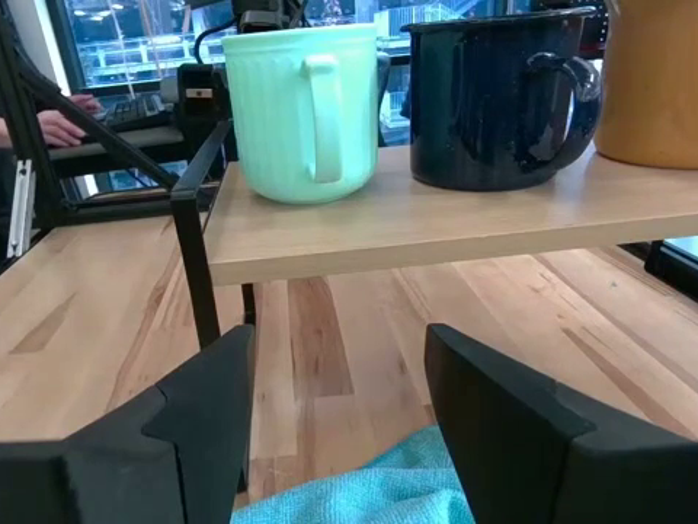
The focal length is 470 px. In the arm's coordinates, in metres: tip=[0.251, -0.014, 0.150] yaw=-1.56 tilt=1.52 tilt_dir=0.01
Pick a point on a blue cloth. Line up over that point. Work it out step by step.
Blue cloth: pixel (400, 489)
Where the gripper would land: below the picture
Gap right in the picture: about 0.029 m
Gap up in the picture: about 0.078 m
Picture right, in the arm's axes = (cos(yaw), sin(yaw)) = (cos(-1.56), sin(-1.56)) = (0.011, -1.000)
Picture up, in the arm's axes = (-sin(yaw), cos(yaw)) = (1.000, 0.011)
Move = gap right * picture right + gap up * picture up = 0.029 * (0.011, -1.000) + 0.078 * (1.000, 0.011) = (0.078, -0.028) m
Target = tip + move = (0.251, -0.014) + (0.078, -0.028) = (0.329, -0.042) m
Distance to move = sqrt(0.078^2 + (-0.028)^2) = 0.083 m
Lined up to begin with (within 0.02 m)? 0.083 >= 0.02, so no
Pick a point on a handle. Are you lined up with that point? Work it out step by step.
Handle: pixel (323, 67)
Where the gripper would land: below the picture
Gap right in the picture: about 0.005 m
Gap up in the picture: about 0.147 m
Picture right, in the arm's axes = (cos(yaw), sin(yaw)) = (cos(-1.56), sin(-1.56)) = (0.011, -1.000)
Picture up, in the arm's axes = (-sin(yaw), cos(yaw)) = (1.000, 0.011)
Move = gap right * picture right + gap up * picture up = 0.005 * (0.011, -1.000) + 0.147 * (1.000, 0.011) = (0.147, -0.003) m
Target = tip + move = (0.251, -0.014) + (0.147, -0.003) = (0.398, -0.017) m
Distance to move = sqrt(0.147^2 + (-0.003)^2) = 0.147 m
Lined up (within 0.02 m)? 0.147 >= 0.02, so no
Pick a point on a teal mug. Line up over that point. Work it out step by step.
Teal mug: pixel (303, 88)
Where the gripper would land: below the picture
Gap right in the picture: about -0.006 m
Gap up in the picture: about 0.154 m
Picture right, in the arm's axes = (cos(yaw), sin(yaw)) = (cos(-1.56), sin(-1.56)) = (0.011, -1.000)
Picture up, in the arm's axes = (-sin(yaw), cos(yaw)) = (1.000, 0.011)
Move = gap right * picture right + gap up * picture up = -0.006 * (0.011, -1.000) + 0.154 * (1.000, 0.011) = (0.154, 0.008) m
Target = tip + move = (0.251, -0.014) + (0.154, 0.008) = (0.405, -0.006) m
Distance to move = sqrt(0.154^2 + 0.008^2) = 0.154 m
Lined up to begin with (within 0.02 m)? 0.154 >= 0.02, so no
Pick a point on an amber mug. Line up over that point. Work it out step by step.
Amber mug: pixel (678, 122)
Where the gripper would land: below the picture
Gap right in the picture: about 0.203 m
Gap up in the picture: about 0.179 m
Picture right, in the arm's axes = (cos(yaw), sin(yaw)) = (cos(-1.56), sin(-1.56)) = (0.011, -1.000)
Picture up, in the arm's axes = (-sin(yaw), cos(yaw)) = (1.000, 0.011)
Move = gap right * picture right + gap up * picture up = 0.203 * (0.011, -1.000) + 0.179 * (1.000, 0.011) = (0.181, -0.201) m
Target = tip + move = (0.251, -0.014) + (0.181, -0.201) = (0.432, -0.215) m
Distance to move = sqrt(0.181^2 + (-0.201)^2) = 0.270 m
Lined up to begin with (within 0.02 m)? 0.270 >= 0.02, so no
